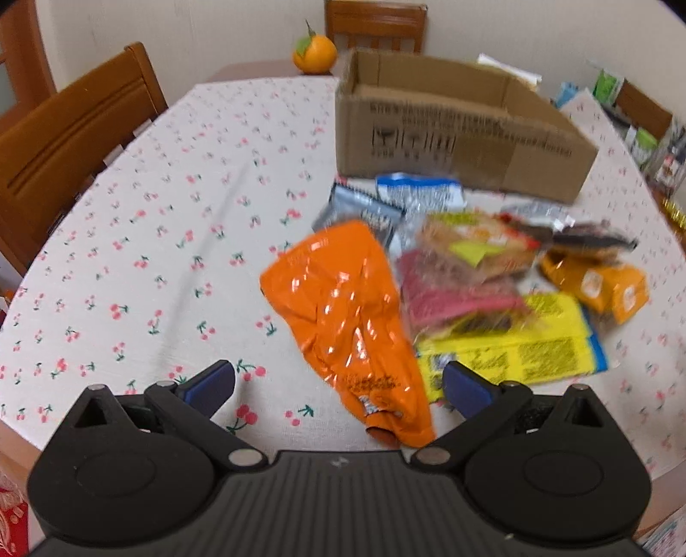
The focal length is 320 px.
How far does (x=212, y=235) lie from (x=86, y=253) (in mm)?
130

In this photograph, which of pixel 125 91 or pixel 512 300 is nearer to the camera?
pixel 512 300

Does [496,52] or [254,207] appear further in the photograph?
[496,52]

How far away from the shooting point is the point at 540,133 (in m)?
0.21

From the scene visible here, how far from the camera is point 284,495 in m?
0.05

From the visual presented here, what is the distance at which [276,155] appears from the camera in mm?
296

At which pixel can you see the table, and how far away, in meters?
[129,257], 0.215 meters

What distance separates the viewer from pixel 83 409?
2.54 inches

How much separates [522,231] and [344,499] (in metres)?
0.21

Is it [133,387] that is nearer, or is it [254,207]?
[133,387]

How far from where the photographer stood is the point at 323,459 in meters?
0.06

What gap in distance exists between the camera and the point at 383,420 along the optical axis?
0.14 metres

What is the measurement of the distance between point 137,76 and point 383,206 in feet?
1.68

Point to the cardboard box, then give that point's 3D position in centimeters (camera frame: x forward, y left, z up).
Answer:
(450, 142), at (22.9, -9.1, 11.9)

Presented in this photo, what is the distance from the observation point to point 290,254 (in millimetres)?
187

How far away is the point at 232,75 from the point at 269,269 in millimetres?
543

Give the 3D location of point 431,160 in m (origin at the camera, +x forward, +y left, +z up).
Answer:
(0.245, -0.077, 0.108)

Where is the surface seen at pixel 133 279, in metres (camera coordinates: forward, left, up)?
(0.202, 0.153, 0.006)

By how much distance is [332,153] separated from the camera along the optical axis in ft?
0.98

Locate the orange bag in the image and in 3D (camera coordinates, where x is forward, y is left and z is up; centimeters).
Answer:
(343, 309), at (16.1, -0.2, -1.1)
